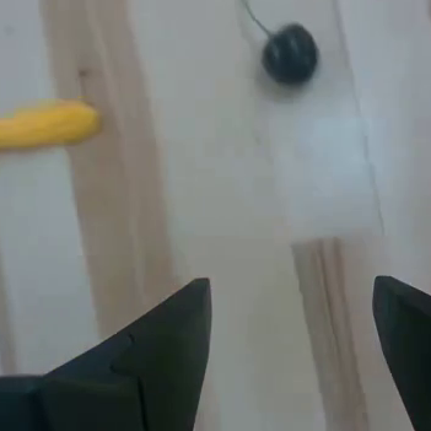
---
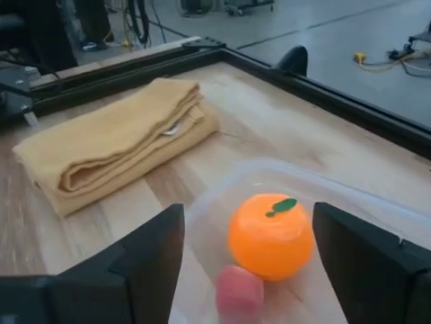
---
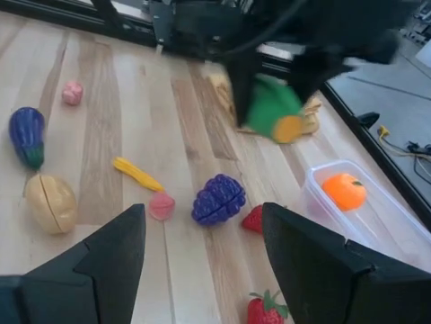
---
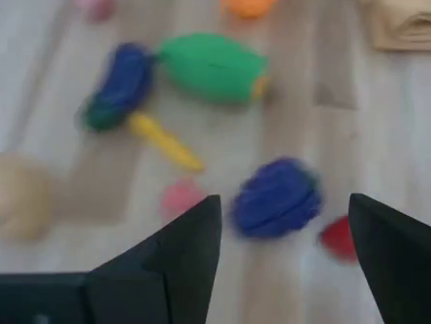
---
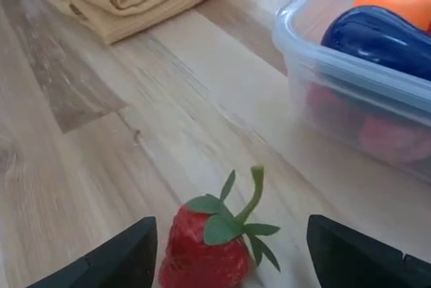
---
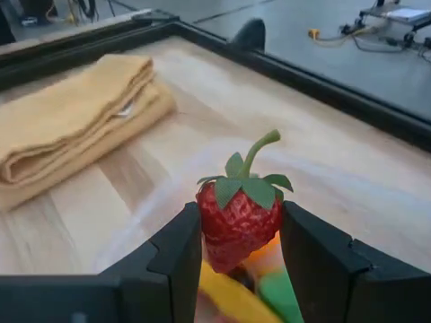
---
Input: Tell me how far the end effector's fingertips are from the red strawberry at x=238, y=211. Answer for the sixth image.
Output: Looks like 0.4 in.
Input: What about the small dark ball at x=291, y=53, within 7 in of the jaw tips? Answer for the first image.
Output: Yep
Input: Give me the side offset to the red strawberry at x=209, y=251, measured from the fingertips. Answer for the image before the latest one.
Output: Should be 0.3 in left.
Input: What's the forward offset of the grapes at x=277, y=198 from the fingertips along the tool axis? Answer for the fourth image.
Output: Something like 2.9 in.
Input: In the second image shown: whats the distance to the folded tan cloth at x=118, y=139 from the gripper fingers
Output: 8.2 in from the fingertips.
